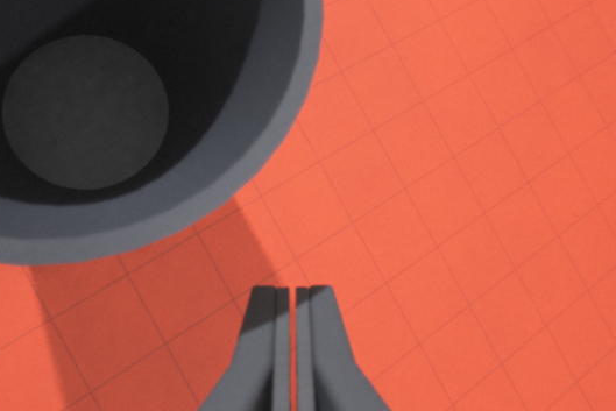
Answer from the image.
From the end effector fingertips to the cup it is 95 mm.
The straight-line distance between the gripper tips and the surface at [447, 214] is 108 mm.
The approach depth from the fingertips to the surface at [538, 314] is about 83 mm.
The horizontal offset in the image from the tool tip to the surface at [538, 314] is 86 mm right.
